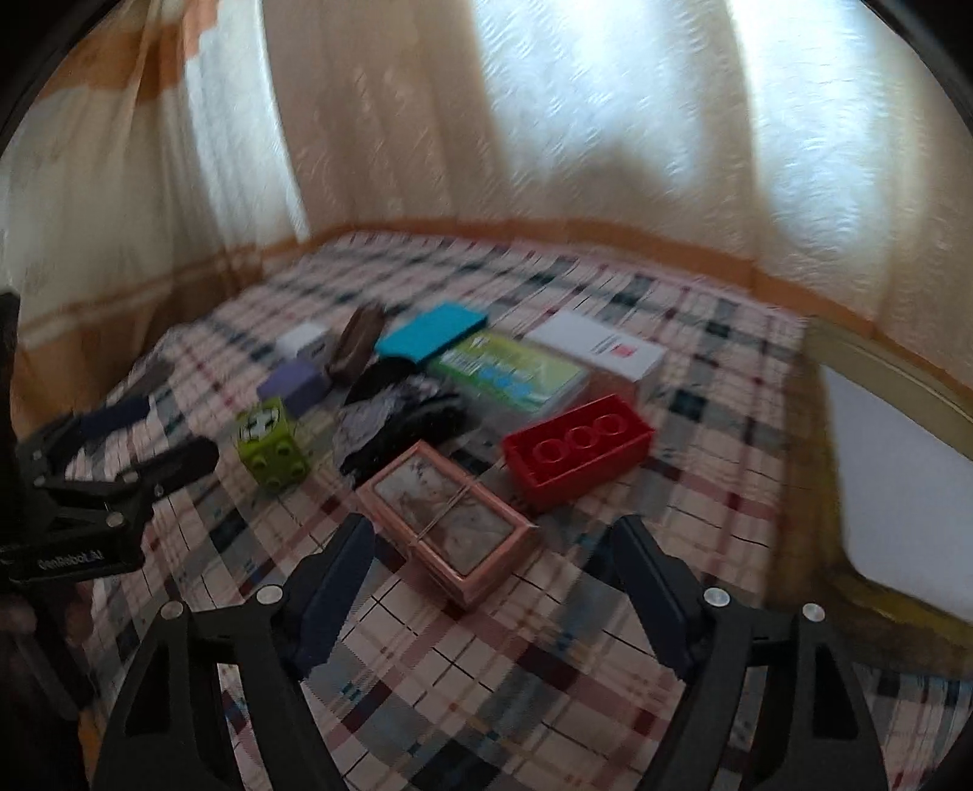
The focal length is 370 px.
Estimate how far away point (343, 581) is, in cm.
8.1
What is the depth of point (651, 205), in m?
0.304
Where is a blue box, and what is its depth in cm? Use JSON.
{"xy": [433, 333], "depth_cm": 21.9}
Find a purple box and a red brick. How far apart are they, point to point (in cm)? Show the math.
Purple box: pixel (293, 382), depth ≈ 21.9 cm
Red brick: pixel (578, 449), depth ≈ 15.6 cm
Gap in the image plane ≈ 16.9 cm
Depth gap = 21.9 − 15.6 = 6.3 cm
Straight-line distance = √(gap in the image plane² + depth gap²) = √(16.9² + 6.3²) = 18.0 cm
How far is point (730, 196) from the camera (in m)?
0.238
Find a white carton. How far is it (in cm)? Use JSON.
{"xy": [599, 350], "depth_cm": 19.8}
